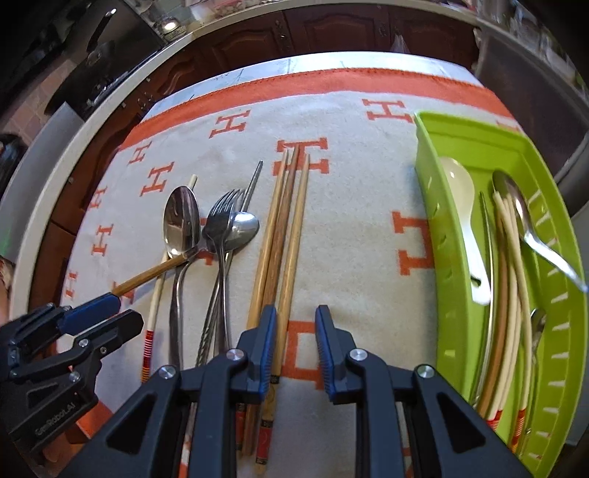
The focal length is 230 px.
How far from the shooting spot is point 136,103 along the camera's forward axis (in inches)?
14.92

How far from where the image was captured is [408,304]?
119mm

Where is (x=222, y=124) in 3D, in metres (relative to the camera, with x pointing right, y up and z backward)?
(-0.087, 0.154, -0.226)

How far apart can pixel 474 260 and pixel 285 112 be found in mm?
220

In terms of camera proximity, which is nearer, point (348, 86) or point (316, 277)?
point (316, 277)

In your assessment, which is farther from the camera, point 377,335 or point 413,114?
point 413,114

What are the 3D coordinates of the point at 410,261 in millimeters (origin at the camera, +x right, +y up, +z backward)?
(72, -5, -127)

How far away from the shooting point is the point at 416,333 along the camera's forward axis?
0.111 m

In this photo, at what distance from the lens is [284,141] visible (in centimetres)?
18.9

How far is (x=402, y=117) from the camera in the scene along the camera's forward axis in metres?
0.173

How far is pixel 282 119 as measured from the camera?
0.203m

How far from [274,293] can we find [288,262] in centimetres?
2.2

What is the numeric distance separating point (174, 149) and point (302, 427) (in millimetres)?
312

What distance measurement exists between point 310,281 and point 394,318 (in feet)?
0.182

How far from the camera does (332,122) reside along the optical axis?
185mm

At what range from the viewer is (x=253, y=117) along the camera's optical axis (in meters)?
0.217

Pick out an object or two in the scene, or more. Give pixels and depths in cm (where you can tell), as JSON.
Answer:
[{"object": "metal spoon", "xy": [526, 217]}, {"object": "white spoon", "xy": [459, 205], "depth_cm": 11.7}, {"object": "brown chopsticks", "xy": [283, 235], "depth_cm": 15.1}, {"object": "green tray", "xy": [434, 191], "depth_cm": 11.1}]

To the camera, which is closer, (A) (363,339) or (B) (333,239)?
(A) (363,339)
